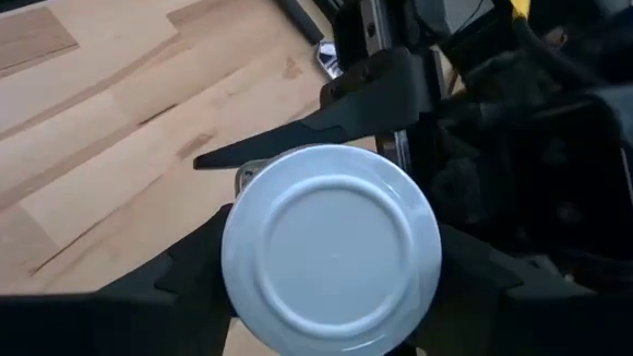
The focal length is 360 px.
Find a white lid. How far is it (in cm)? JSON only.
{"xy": [333, 241], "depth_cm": 7.0}
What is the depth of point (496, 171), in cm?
12.5
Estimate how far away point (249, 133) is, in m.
0.364
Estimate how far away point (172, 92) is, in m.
0.338
